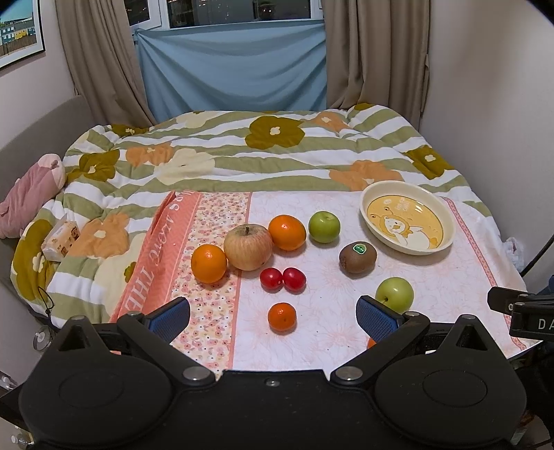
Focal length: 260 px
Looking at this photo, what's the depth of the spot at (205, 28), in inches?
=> 43.4
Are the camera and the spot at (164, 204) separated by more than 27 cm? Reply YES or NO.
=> YES
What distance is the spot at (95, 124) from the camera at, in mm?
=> 1267
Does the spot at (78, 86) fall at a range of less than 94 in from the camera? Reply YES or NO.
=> YES
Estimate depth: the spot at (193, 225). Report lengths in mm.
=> 478
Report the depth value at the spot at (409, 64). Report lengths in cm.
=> 110.8
